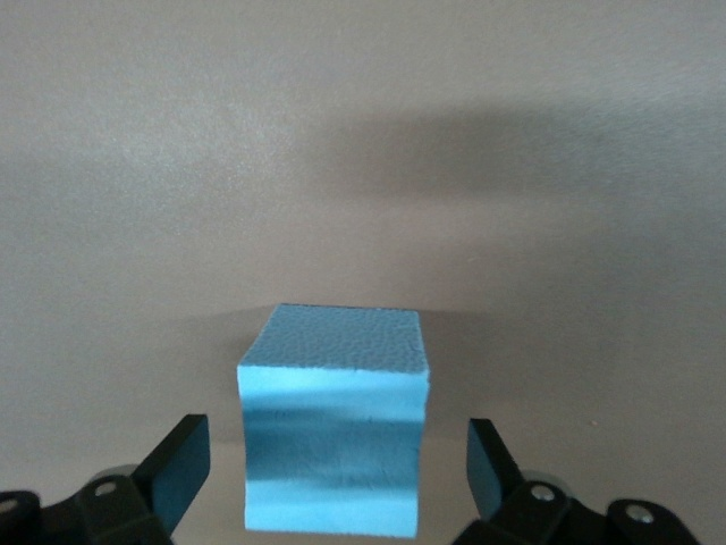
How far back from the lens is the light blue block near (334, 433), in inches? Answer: 5.2
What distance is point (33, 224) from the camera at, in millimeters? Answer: 177
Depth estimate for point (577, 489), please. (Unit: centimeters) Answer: 20.2
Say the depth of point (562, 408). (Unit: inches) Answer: 7.5
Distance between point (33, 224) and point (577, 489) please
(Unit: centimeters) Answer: 26.3
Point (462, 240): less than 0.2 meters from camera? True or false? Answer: True
